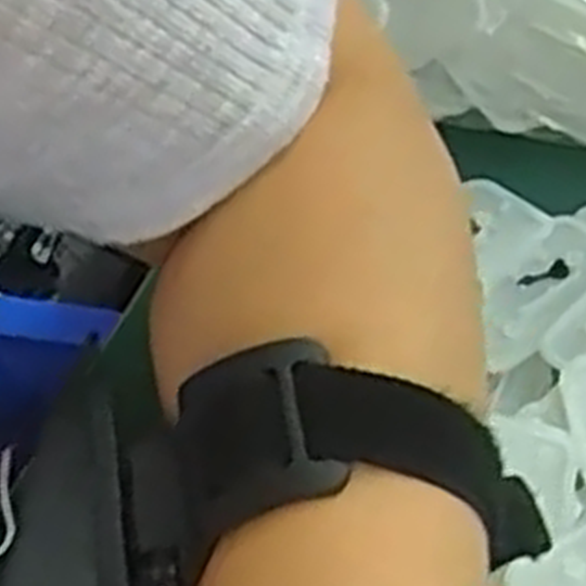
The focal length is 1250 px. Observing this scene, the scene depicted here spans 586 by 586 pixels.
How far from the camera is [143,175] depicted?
0.269 meters

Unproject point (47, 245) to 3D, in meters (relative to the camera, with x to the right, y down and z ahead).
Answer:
(-0.125, -0.025, 0.661)

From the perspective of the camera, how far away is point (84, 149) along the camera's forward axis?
257mm

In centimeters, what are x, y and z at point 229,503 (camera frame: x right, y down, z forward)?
(-1.2, 4.0, 24.5)

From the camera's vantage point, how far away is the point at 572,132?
420 millimetres

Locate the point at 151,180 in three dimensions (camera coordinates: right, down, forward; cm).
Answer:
(-3.0, -2.4, 27.1)

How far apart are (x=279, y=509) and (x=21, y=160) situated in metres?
0.086

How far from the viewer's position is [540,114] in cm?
42.2

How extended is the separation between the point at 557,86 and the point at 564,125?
1.4 cm

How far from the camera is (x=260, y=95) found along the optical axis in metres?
0.264

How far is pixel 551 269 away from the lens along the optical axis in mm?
387

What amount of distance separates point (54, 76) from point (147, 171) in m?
0.035

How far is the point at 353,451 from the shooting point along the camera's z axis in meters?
0.241

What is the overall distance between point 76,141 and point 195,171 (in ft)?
0.090

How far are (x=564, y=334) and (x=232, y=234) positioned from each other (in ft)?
0.421

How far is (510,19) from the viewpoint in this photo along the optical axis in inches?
16.28

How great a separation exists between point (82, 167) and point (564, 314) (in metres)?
0.162

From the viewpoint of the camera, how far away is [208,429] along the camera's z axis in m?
0.255
